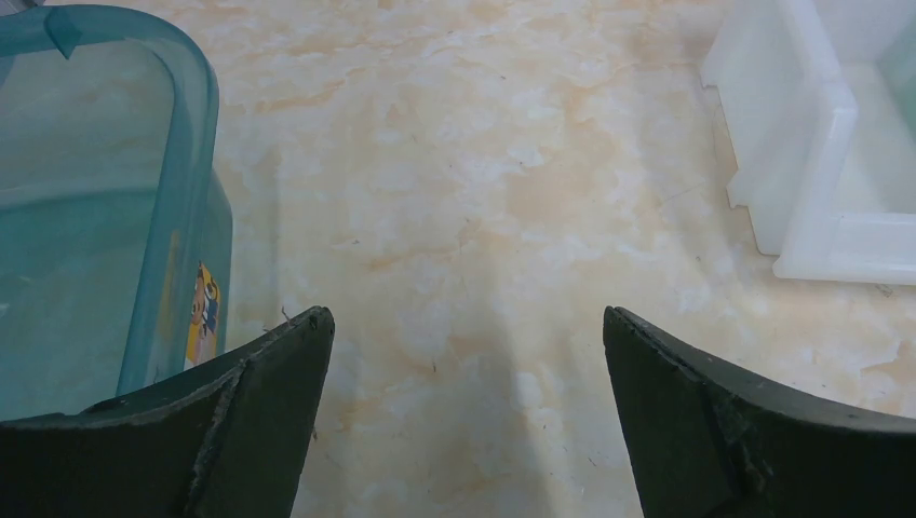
Q: how far are the fingertips from the white bin @ (x=809, y=65)? approximately 0.167 metres
